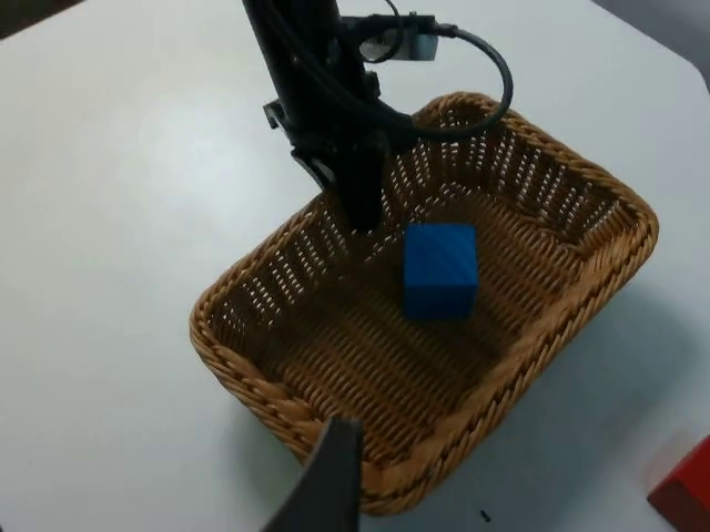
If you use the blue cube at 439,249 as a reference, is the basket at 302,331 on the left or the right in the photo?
Left
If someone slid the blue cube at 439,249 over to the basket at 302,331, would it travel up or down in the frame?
Down
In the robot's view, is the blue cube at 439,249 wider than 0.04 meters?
Yes
